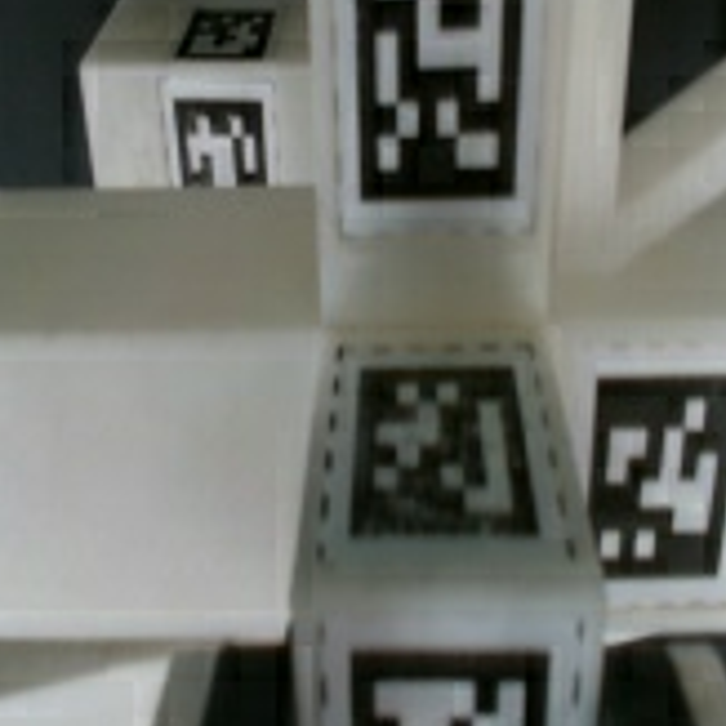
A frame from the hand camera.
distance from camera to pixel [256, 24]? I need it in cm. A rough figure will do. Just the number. 16
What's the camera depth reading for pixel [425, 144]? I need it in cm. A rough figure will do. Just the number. 8
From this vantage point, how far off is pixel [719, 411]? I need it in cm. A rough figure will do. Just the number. 9
